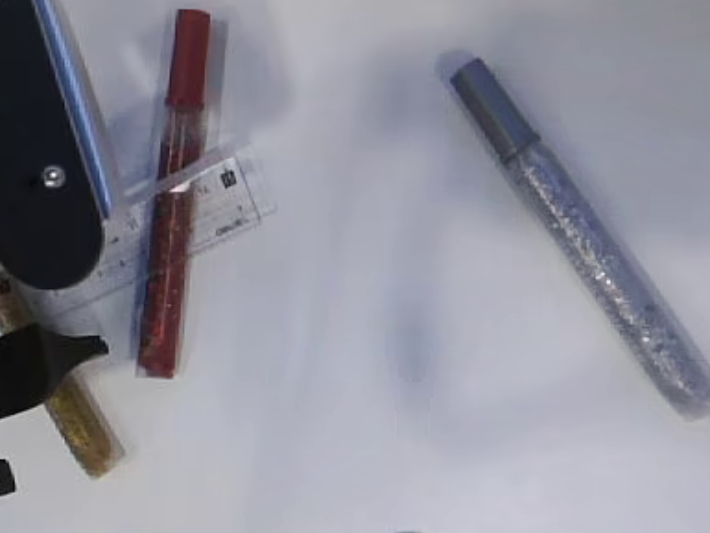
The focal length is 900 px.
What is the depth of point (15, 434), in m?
0.370
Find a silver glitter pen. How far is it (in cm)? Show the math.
Location: (589, 242)
Endpoints: (460, 63), (708, 411)
Size in pixels = sqrt((708 - 460)^2 + (411 - 63)^2) = 427 px
Actual size ≈ 13.1 cm
Distance = focal length * actual size / size in pixels = 900 * 13.1 / 427 = 27.6 cm
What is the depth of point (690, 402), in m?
0.275
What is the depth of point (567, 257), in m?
0.286
